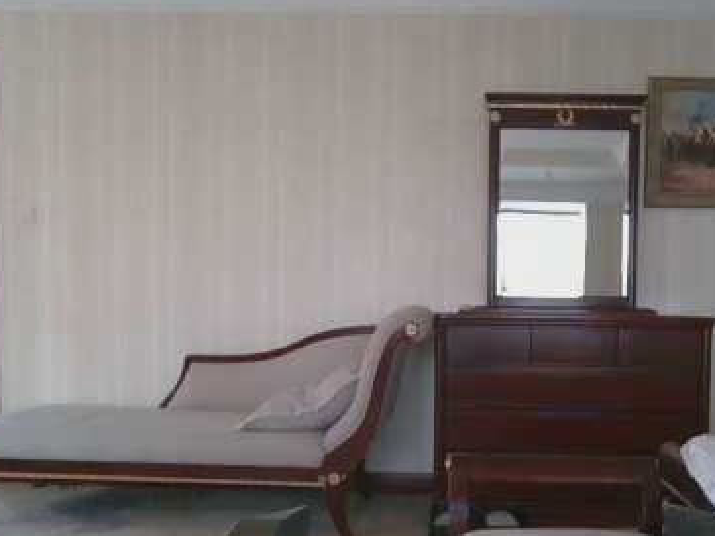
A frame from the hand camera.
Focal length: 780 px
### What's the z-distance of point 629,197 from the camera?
350.8 centimetres.

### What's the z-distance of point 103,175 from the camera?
380.7 centimetres.

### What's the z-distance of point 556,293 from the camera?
353.7 centimetres.

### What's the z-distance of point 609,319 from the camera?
308.3 centimetres.

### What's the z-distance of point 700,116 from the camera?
352.0 centimetres.

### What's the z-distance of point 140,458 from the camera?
298.8 centimetres.

